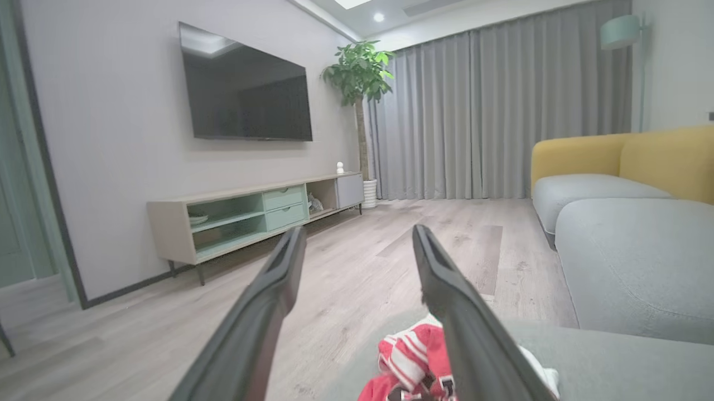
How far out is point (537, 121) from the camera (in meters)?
3.095

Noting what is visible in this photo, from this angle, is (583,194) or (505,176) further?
(505,176)

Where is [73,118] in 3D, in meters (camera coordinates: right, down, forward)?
(-1.473, -0.490, 1.333)

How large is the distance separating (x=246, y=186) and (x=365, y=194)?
1571 mm

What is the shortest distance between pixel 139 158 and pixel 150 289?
794mm

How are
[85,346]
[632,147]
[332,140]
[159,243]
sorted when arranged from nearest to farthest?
1. [85,346]
2. [159,243]
3. [632,147]
4. [332,140]

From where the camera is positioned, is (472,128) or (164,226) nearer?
(164,226)

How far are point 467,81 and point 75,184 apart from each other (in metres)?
3.787

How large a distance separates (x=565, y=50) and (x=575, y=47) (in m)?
0.089

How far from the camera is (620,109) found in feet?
8.927

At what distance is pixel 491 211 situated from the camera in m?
2.779

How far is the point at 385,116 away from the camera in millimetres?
3950

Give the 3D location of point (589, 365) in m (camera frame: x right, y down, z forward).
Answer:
(0.278, 0.184, 0.313)

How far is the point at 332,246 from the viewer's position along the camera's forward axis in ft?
6.965

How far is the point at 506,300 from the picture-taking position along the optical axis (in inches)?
45.89

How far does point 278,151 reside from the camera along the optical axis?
254.3 cm

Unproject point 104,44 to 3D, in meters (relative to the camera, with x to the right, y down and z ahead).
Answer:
(-1.402, -0.930, 1.418)

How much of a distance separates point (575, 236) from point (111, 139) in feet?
7.556

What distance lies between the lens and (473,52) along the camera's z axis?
3.270 metres

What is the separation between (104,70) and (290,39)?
5.531ft

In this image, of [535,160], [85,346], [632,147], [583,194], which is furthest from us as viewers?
[535,160]

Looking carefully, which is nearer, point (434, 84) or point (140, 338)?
point (140, 338)

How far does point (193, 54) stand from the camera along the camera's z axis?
5.748ft
